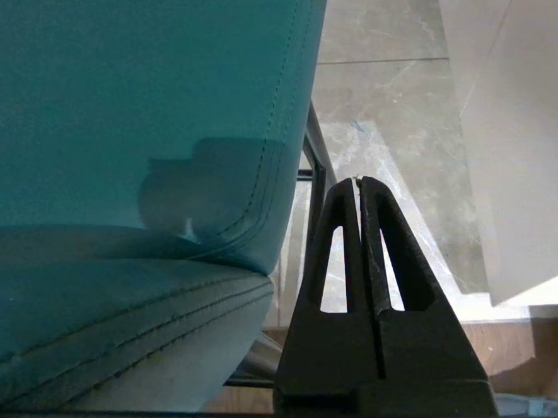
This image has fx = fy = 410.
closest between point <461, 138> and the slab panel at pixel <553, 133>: the slab panel at pixel <553, 133>
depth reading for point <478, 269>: 702 mm
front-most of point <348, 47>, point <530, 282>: point <530, 282>
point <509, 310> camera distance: 671 mm
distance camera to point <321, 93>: 892 mm
